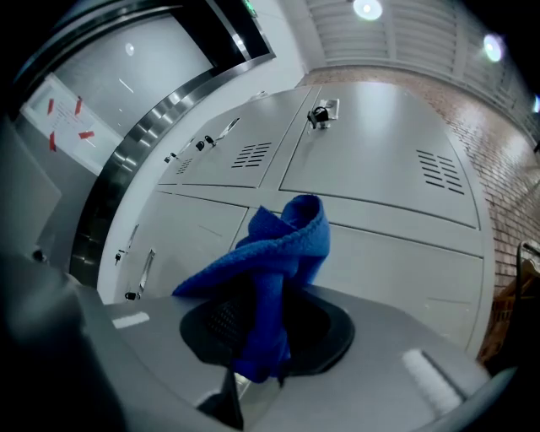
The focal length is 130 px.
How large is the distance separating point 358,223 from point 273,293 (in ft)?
0.32

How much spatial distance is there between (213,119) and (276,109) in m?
0.46

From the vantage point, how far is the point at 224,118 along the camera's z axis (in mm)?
439

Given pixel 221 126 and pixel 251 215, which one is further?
pixel 221 126

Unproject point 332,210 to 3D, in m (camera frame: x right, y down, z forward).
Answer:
(0.062, -0.005, 0.122)

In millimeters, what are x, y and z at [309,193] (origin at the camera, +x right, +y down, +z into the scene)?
(43, -25, 141)

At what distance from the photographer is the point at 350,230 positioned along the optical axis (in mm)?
107

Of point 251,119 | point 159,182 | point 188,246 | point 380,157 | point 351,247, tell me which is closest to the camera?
point 351,247

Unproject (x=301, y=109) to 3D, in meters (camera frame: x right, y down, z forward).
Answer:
(0.070, -0.245, 0.240)

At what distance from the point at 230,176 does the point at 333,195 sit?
0.559 ft

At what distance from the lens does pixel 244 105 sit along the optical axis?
1.408 feet

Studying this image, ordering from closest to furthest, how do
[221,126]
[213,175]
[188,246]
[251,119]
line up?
[188,246], [213,175], [251,119], [221,126]

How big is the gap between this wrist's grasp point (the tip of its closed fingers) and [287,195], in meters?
0.09

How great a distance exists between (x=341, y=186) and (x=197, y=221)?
0.22 m

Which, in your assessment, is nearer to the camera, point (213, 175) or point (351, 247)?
point (351, 247)

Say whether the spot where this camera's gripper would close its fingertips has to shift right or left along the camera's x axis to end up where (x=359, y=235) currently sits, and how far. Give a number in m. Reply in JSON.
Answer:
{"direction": "right", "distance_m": 0.087}

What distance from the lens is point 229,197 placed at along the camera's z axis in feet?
0.63

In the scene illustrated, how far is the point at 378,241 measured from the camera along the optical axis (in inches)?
3.62

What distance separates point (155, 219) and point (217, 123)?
0.44 metres

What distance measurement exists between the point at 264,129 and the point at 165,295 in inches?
14.93

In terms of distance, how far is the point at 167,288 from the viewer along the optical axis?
16.5cm

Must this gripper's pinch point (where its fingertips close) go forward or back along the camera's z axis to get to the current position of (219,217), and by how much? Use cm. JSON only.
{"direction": "forward", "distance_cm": 7.5}

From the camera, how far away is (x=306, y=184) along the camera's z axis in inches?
5.80

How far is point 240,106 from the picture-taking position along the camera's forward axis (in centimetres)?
44.7

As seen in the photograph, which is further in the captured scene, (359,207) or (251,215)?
(251,215)

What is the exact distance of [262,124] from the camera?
26.8 centimetres

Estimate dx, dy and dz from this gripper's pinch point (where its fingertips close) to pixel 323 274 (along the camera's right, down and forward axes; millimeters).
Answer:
(53, -1, -6)
